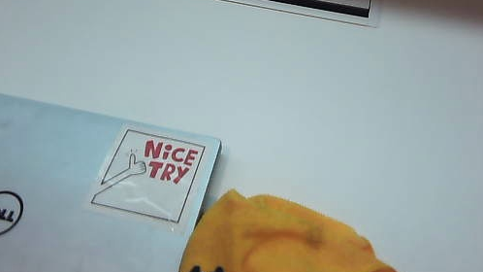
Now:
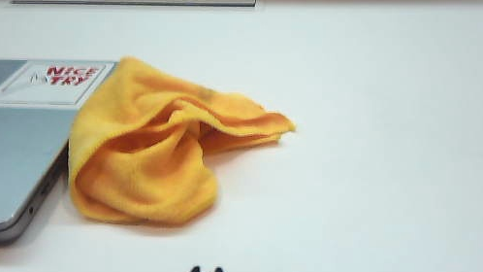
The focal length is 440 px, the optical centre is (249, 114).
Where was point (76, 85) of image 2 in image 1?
[176, 183]
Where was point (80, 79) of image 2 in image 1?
[180, 170]
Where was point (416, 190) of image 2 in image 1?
out of view
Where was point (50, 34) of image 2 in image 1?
[138, 44]
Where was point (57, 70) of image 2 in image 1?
[155, 148]
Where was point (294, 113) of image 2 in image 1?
[404, 254]
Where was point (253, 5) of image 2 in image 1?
[367, 13]
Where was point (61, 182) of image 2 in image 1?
out of view
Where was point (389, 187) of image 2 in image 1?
out of view
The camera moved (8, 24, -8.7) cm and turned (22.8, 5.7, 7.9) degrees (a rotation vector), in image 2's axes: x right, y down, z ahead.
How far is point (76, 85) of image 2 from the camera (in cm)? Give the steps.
Same point in image 1: (176, 183)
Lens distortion: small
Corrected for the turn = (176, 183) rotated by (-22.8, -5.7, -7.9) degrees = (139, 405)
Disparity in y = 405 - 85 = 320 px
Pixels from centre = 405 - 114 = 291 px
Depth = (focal length * move down - pixels from centre * move ahead) / disparity = (440 * 24 - 291 * (-8.7)) / 320 = (10560 - (-2531.7)) / 320 = 13091.7 / 320 = 40.9 cm
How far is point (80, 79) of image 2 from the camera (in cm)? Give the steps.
Same point in image 1: (180, 170)
Lens distortion: small
Corrected for the turn = (180, 170) rotated by (-22.8, -5.7, -7.9) degrees = (143, 387)
Disparity in y = 387 - 79 = 308 px
Pixels from centre = 387 - 114 = 273 px
Depth = (focal length * move down - pixels from centre * move ahead) / disparity = (440 * 24 - 273 * (-8.7)) / 308 = (10560 - (-2375.1)) / 308 = 12935.1 / 308 = 42.0 cm
